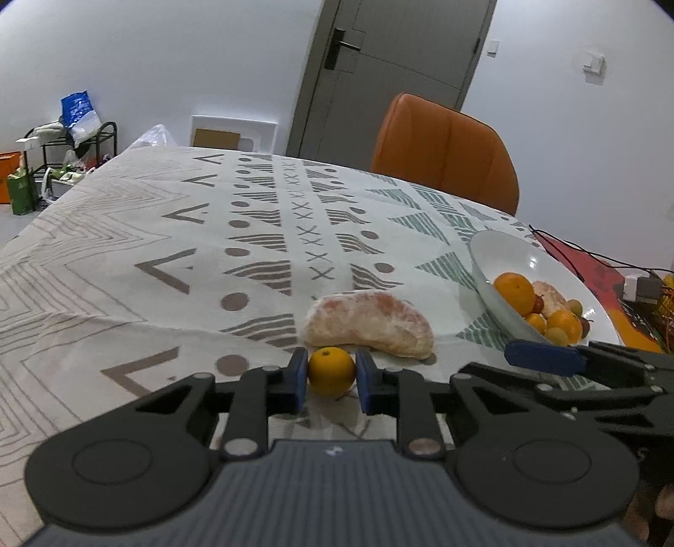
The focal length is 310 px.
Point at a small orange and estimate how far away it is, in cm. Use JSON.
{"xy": [332, 370], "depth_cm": 13.3}
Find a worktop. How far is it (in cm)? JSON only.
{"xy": [168, 236], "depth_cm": 22.4}
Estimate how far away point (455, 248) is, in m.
0.340
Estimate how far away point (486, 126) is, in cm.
74.3
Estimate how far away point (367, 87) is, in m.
1.388
